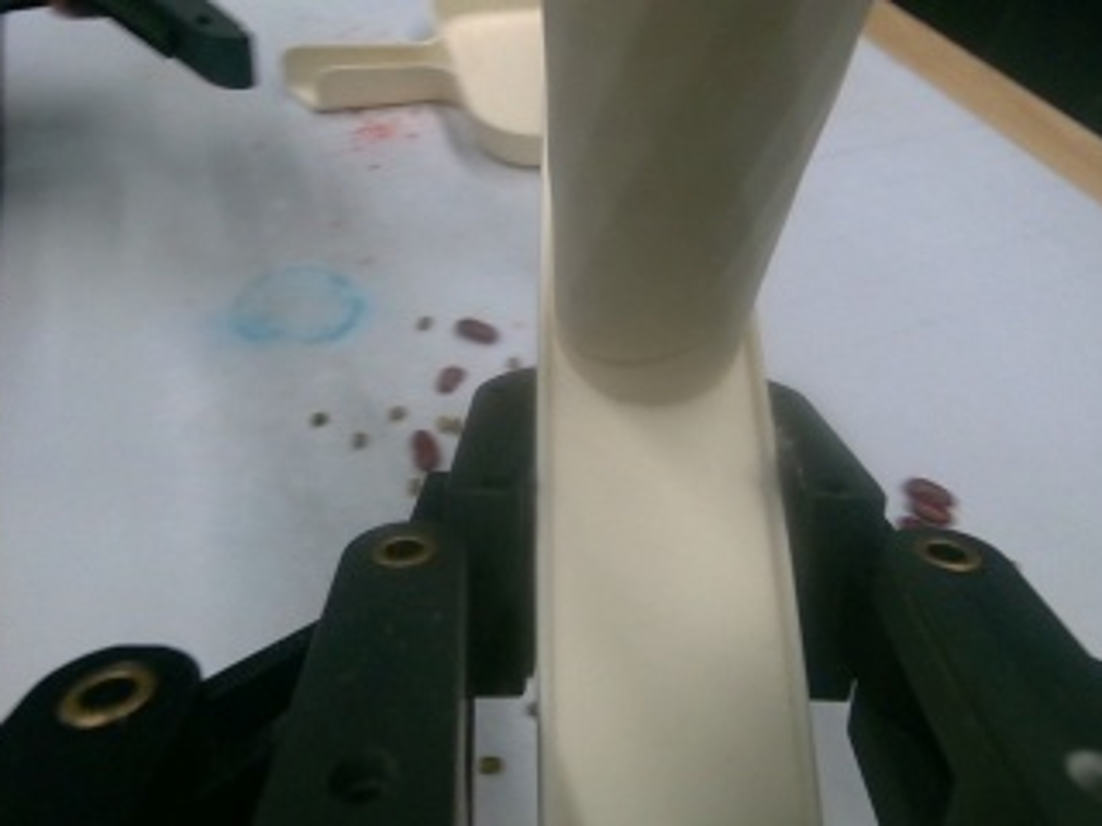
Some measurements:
the handle distance from viewpoint: 0.377m
the handle long side: 0.083m
